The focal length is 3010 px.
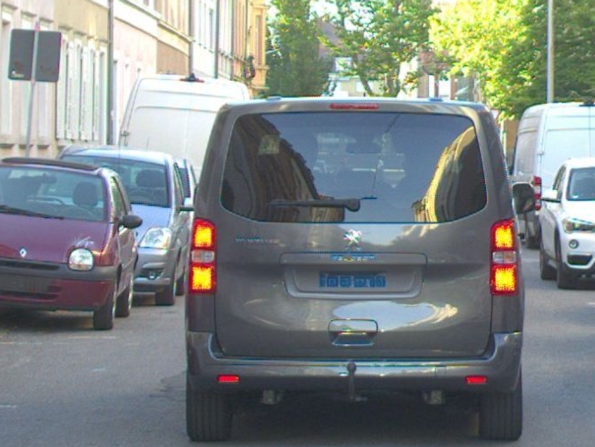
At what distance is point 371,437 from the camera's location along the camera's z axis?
17.0 m

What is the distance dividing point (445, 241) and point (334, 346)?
2.60 ft

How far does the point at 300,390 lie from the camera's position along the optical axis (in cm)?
1553

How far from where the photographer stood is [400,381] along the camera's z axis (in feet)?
51.1

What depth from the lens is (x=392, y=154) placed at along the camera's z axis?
15810 millimetres

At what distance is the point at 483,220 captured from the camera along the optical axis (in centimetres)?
1561

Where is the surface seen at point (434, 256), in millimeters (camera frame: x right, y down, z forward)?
(712, 169, 15653)

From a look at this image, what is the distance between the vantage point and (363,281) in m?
15.6

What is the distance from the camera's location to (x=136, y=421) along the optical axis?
60.1ft

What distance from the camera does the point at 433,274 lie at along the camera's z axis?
15667 mm

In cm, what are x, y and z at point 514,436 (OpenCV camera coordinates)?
(113, 111, 1574)

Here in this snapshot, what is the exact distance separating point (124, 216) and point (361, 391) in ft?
41.8

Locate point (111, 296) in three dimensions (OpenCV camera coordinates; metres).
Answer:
(-1.62, 0.63, 26.47)

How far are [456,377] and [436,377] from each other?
106mm

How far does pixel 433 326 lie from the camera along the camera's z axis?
15.7 meters

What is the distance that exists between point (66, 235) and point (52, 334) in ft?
2.84
